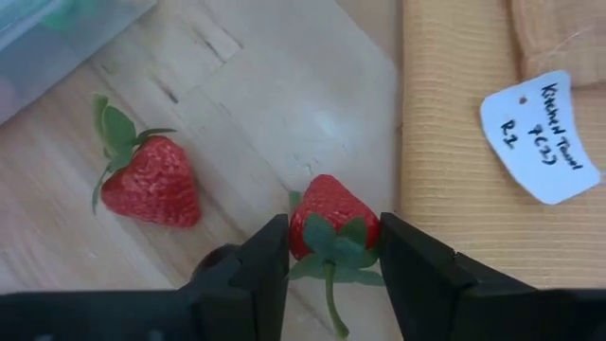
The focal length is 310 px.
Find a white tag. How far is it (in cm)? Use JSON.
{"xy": [538, 137], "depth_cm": 12.3}
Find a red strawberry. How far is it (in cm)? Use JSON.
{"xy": [330, 213], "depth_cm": 10.1}
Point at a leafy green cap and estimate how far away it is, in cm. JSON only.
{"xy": [330, 236], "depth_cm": 9.9}
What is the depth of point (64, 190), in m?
0.126
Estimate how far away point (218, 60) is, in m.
0.133
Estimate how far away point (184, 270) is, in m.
0.123
